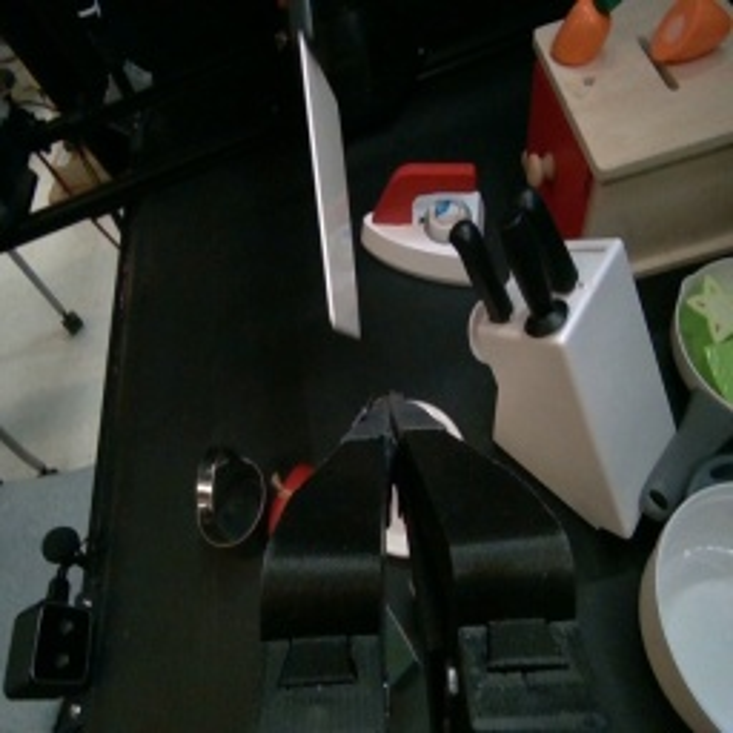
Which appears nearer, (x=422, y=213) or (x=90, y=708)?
(x=90, y=708)

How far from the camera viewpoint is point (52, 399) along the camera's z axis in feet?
4.434

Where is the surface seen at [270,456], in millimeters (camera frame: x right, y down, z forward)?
(-86, 60, 403)

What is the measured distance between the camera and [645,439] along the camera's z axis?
0.300 metres

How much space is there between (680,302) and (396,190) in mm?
257

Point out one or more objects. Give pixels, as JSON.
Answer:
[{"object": "cleaver", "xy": [322, 173]}]

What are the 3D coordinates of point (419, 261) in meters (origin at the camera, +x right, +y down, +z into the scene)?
(0.054, -0.080, 0.453)

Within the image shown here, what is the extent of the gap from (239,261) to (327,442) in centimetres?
22.8

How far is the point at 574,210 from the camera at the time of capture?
38.9cm

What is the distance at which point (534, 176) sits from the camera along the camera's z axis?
0.415 m

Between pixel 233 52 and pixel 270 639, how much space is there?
73.3 centimetres

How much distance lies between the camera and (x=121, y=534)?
0.402 metres

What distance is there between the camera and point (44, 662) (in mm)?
324

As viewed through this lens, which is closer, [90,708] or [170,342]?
[90,708]

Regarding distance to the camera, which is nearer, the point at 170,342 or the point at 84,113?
the point at 170,342

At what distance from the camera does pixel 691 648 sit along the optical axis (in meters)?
0.284

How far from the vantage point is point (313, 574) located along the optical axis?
72mm

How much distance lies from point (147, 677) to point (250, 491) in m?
0.128
